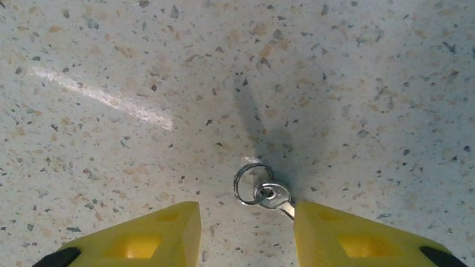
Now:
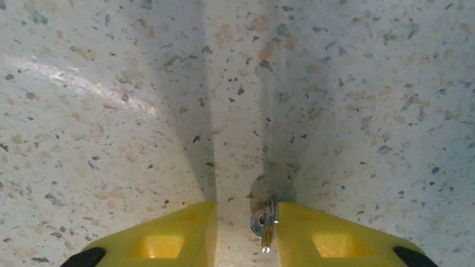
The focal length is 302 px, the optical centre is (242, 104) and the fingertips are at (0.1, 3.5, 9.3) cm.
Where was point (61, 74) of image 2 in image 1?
[106, 68]
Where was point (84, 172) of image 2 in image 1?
[116, 150]
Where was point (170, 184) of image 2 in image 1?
[186, 161]
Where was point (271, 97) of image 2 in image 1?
[269, 88]
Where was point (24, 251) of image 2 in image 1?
[61, 221]
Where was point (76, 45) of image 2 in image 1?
[119, 45]
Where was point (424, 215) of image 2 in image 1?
[400, 193]
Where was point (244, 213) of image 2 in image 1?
[247, 188]
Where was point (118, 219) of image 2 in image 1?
[141, 192]
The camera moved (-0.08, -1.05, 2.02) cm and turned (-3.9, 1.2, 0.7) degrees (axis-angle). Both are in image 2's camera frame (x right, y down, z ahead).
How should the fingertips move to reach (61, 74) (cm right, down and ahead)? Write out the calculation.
Same point in image 1: (106, 68)
Lens distortion: small
Without the rotation = (106, 68) rotated by (3.9, -1.2, -0.7) degrees = (96, 48)
Disparity in x = 96 − 61 = 35 px
Pixels from centre = 96 − 242 = -146 px
Depth = (focal length × move right − pixels from centre × move ahead) ÷ disparity = (302 × (-0.08) − (-146) × 2.02) ÷ 35 = (-24.16 − (-294.92)) ÷ 35 = 270.76 ÷ 35 = 7.7 cm
Right of the camera = (x − centre x) × depth ÷ focal length = (61 − 242) × 7.7 ÷ 302 = -4.6 cm
Down from the camera = (y − centre y) × depth ÷ focal length = (74 − 104) × 7.7 ÷ 302 = -0.8 cm
From the fingertips = (right, down, depth) − fingertips = (-4.6, -0.8, 7.7) − (0.1, 3.5, 9.3) = (-4.7, -4.3, -1.6) cm
Would closing now pinch that exact spot? no
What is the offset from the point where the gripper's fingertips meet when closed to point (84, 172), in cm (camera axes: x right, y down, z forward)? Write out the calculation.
Same point in image 1: (116, 150)
Lens distortion: small
Without the rotation = (116, 150) rotated by (3.9, -1.2, -0.7) degrees = (110, 131)
Disparity in y = 131 − 172 = -41 px
Pixels from centre = 131 − 104 = 27 px
Depth = (focal length × move down − pixels from centre × move ahead) ÷ disparity = (302 × (-1.05) − 27 × 2.02) ÷ (-41) = (-317.1 − 54.54) ÷ (-41) = -371.64 ÷ (-41) = 9.1 cm
Right of the camera = (x − centre x) × depth ÷ focal length = (84 − 242) × 9.1 ÷ 302 = -4.8 cm
Down from the camera = (y − centre y) × depth ÷ focal length = (172 − 104) × 9.1 ÷ 302 = 2.0 cm
From the fingertips = (right, down, depth) − fingertips = (-4.8, 2.0, 9.1) − (0.1, 3.5, 9.3) = (-4.9, -1.5, -0.2) cm
Would closing now pinch that exact spot? maybe
